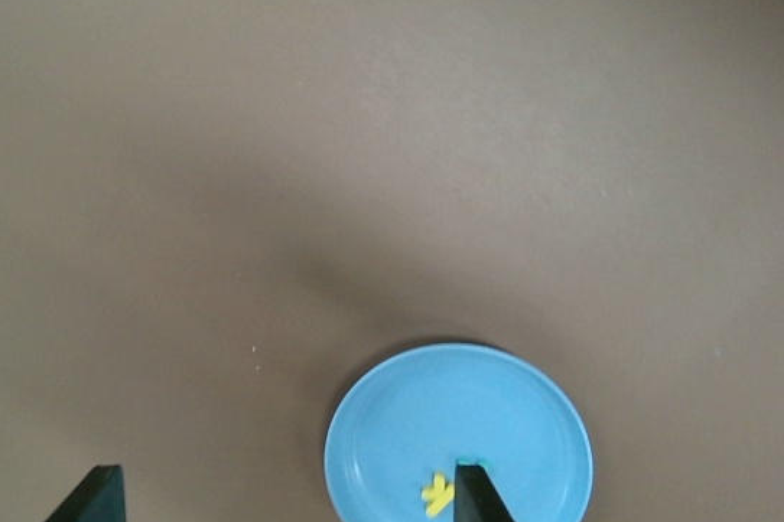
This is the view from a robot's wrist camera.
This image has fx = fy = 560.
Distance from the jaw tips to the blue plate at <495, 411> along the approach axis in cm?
around 25.6cm
